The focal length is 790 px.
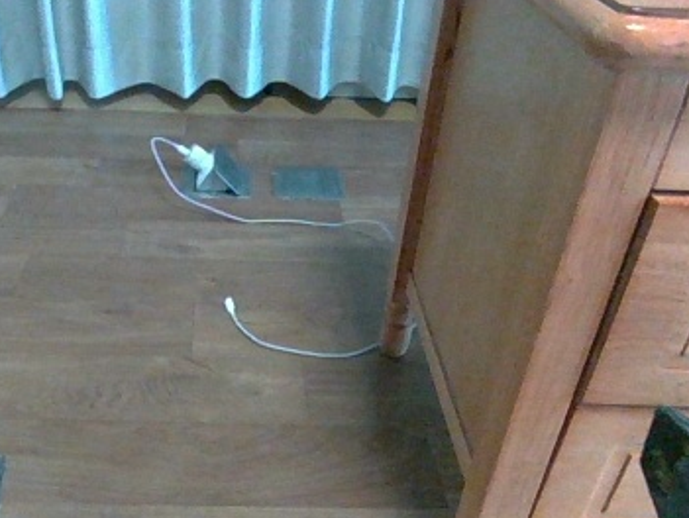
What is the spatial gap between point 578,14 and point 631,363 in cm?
22.5

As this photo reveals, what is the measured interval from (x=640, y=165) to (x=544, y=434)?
20.2cm

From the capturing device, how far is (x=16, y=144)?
145.4 centimetres

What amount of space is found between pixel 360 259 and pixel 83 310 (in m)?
0.426

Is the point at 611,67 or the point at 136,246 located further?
the point at 136,246

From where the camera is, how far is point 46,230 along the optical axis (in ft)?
3.903

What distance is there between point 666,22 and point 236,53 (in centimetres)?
137.8

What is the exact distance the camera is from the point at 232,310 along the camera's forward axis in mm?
1058

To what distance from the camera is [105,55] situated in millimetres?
1601

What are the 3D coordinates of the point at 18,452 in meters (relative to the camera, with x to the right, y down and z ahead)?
(-0.349, 0.208, 0.794)

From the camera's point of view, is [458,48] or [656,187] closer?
[656,187]

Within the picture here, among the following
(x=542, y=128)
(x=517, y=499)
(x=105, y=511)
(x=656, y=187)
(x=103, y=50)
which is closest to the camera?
(x=656, y=187)

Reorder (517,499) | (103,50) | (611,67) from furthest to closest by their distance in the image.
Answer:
(103,50) → (517,499) → (611,67)

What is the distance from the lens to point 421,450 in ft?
2.854

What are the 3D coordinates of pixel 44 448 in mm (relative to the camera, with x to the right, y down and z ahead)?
(-323, 204, 801)

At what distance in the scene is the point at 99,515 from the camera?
737mm

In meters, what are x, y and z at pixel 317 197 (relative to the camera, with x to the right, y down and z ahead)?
(-0.052, -0.107, 1.385)

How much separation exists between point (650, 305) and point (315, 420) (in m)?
0.480

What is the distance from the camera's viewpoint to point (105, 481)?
0.775 meters

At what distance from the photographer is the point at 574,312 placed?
1.617 ft

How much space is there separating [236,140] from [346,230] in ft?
1.319

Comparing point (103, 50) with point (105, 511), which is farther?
point (103, 50)

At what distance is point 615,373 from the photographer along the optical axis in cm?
52.4
